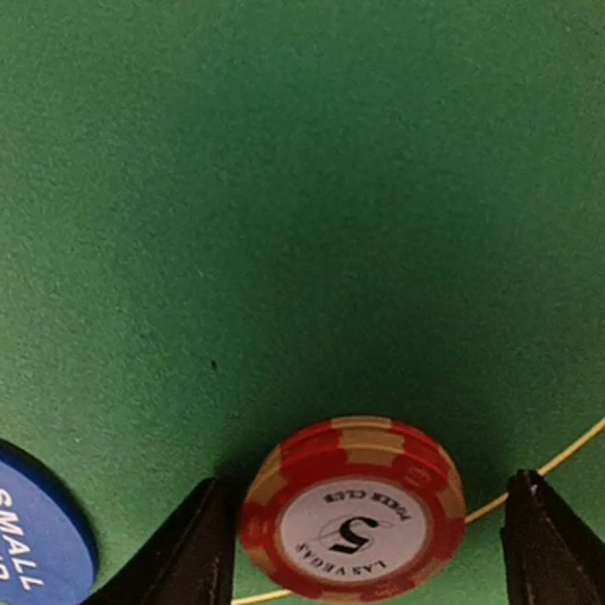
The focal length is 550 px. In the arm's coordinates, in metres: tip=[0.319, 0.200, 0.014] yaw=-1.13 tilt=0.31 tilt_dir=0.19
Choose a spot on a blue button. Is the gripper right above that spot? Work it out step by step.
Blue button: at (0, 518)
Where the gripper would land: (370, 505)
Gap right in the image ≈ -0.079 m
Gap up in the image ≈ -0.008 m
Image right, in the arm's axes = (cos(yaw), sin(yaw)) = (cos(-1.13), sin(-1.13)) = (0.427, -0.904)
Image up, in the arm's axes = (-sin(yaw), cos(yaw)) = (0.904, 0.427)
Move = gap right · image right + gap up · image up = -0.079 · (0.427, -0.904) + (-0.008) · (0.904, 0.427) = (-0.041, 0.068) m
Goal = tip + move = (0.319, 0.200) + (-0.041, 0.068) = (0.278, 0.268) m
Distance to move = √((-0.041)² + 0.068²) = 0.079 m
Lined up (within 0.02 m)? 0.079 ≥ 0.02, so no
